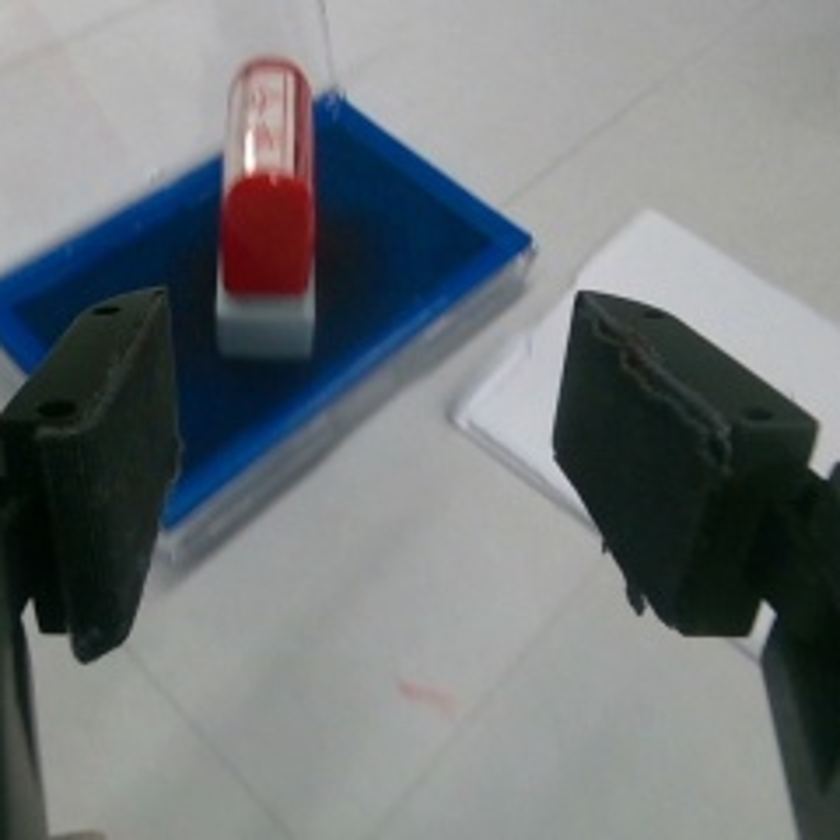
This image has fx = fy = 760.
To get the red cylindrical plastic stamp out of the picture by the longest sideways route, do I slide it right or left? right
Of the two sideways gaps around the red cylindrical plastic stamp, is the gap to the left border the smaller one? yes
